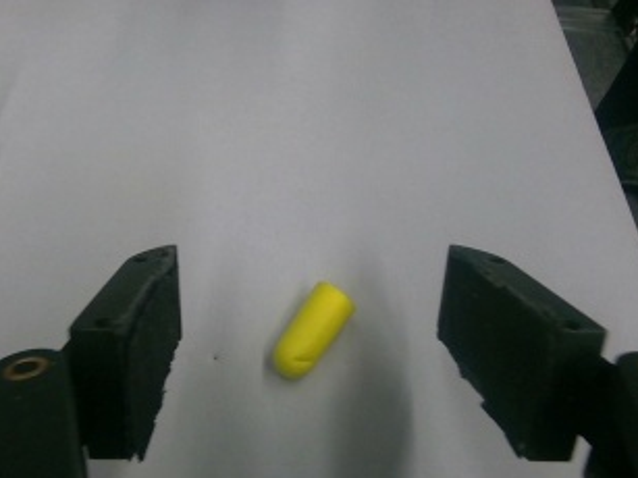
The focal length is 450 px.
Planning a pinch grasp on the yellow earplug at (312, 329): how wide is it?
1.1 centimeters
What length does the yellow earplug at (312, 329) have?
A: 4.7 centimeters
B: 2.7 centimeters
B
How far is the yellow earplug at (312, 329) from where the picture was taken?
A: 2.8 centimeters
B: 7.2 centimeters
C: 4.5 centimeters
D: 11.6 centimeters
D
